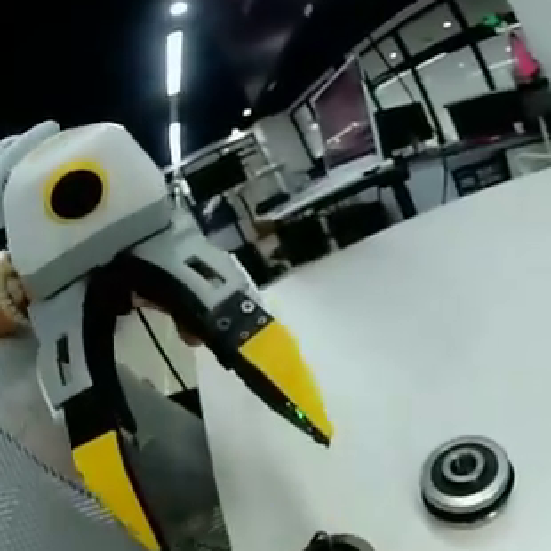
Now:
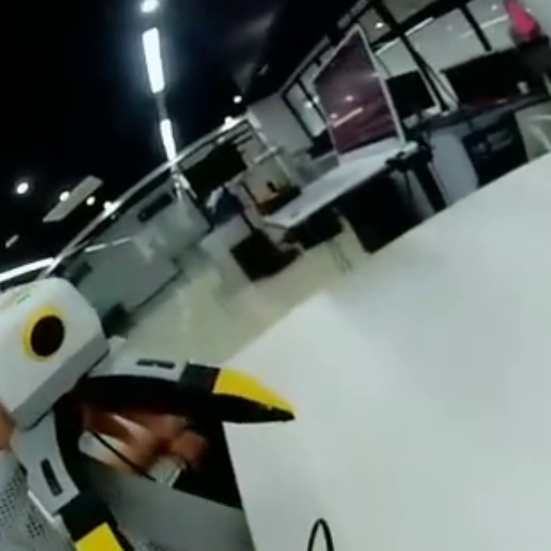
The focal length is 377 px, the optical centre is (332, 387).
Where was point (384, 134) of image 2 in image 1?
[366, 151]
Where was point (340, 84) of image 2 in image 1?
[335, 105]
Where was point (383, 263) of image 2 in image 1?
[355, 252]
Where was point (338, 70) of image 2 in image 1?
[335, 92]
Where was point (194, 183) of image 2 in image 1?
[194, 189]
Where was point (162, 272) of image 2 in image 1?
hidden
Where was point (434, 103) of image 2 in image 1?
[432, 136]
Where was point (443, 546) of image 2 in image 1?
[354, 415]
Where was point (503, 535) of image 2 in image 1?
[402, 405]
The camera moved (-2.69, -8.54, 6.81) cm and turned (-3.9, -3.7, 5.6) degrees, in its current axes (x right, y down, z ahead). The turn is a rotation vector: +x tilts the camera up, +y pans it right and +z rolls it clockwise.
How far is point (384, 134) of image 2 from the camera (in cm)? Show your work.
Same point in image 1: (366, 151)
Lens distortion: too large to triangulate
Depth by eye ≈ 51.3 cm
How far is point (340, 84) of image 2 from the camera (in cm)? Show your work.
Same point in image 1: (335, 105)
Lens distortion: too large to triangulate
Depth by eye ≈ 53.8 cm
